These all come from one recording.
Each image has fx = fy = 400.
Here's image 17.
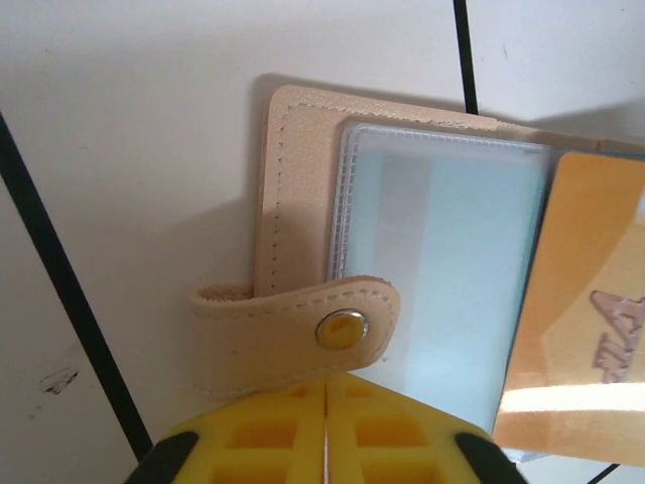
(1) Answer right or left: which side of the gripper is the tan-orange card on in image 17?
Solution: right
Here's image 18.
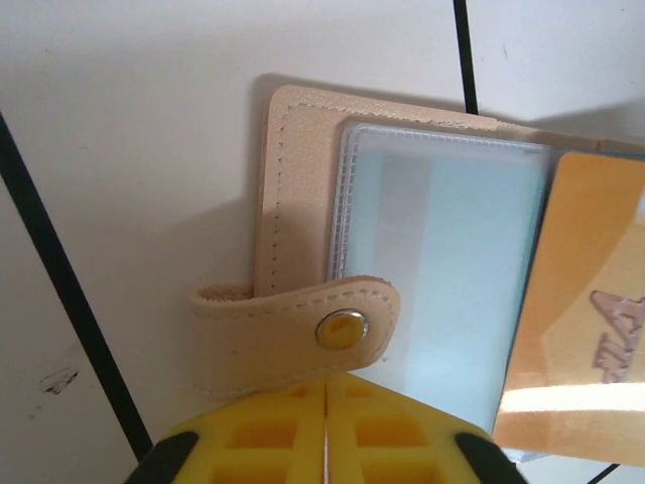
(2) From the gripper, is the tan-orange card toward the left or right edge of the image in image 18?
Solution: right
